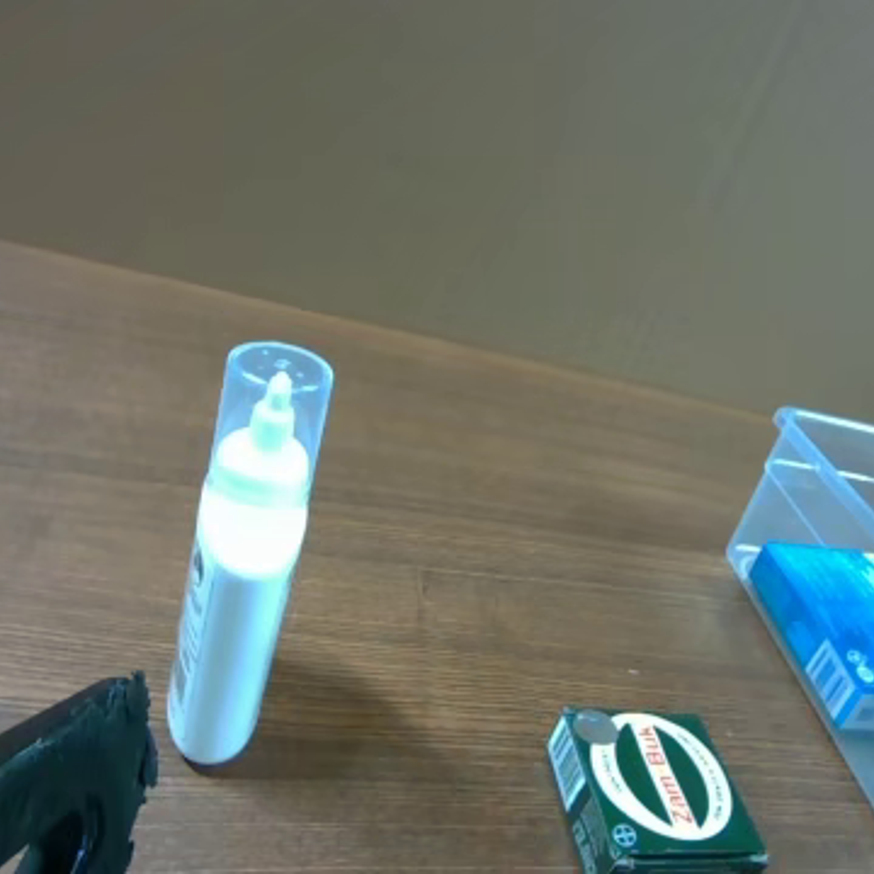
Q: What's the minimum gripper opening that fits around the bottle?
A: 1.1in
